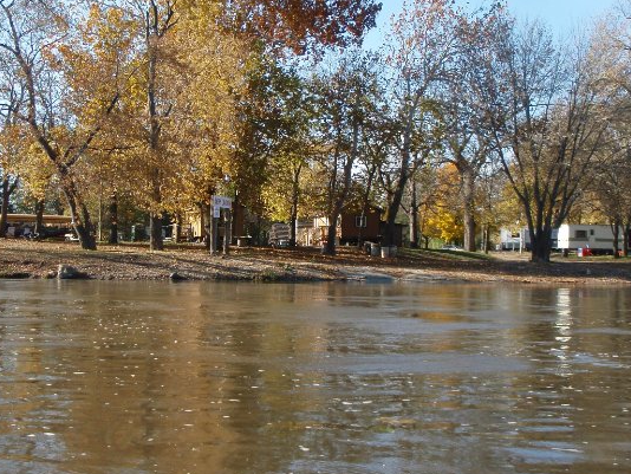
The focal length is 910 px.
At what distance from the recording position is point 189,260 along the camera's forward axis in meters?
40.6

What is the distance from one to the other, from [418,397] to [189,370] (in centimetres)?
317

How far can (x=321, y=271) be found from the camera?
42.3m

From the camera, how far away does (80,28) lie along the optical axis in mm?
41269

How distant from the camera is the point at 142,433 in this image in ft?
26.5

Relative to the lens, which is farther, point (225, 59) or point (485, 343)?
point (225, 59)

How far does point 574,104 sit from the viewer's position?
169 ft

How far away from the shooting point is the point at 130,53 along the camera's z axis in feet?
141

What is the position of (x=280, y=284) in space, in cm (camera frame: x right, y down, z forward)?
(-144, 194, 3736)

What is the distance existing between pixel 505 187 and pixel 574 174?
38.0ft

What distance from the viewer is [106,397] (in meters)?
9.68

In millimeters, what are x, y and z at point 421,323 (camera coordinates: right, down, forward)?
(2276, 1856, 19831)

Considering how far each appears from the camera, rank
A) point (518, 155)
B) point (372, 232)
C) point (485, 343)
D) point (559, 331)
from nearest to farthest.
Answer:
1. point (485, 343)
2. point (559, 331)
3. point (518, 155)
4. point (372, 232)

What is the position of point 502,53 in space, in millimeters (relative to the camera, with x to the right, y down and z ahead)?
(10286, -10075, 50131)

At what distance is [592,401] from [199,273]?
29.2 meters

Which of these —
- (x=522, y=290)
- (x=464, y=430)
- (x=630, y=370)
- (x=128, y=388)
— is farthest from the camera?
(x=522, y=290)

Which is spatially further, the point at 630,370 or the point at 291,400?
the point at 630,370

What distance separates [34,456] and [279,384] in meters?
4.13

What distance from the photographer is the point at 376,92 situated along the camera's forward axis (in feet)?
173

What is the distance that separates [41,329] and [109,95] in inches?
1043

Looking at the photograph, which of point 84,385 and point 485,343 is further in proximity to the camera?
point 485,343

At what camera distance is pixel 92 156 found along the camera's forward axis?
40266 millimetres

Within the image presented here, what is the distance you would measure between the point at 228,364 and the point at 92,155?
29800 millimetres
